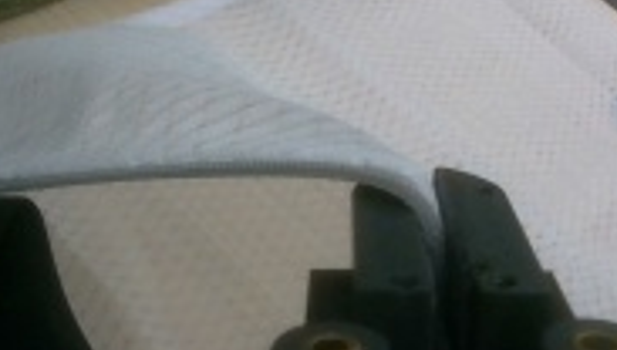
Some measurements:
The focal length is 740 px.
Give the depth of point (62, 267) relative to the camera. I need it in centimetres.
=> 24.0 cm
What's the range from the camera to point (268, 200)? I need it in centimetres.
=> 28.1 cm
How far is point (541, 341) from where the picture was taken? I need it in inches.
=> 2.7 in
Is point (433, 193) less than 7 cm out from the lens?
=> Nope
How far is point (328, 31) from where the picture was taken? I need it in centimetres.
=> 34.6 cm
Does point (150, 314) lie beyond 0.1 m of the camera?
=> Yep
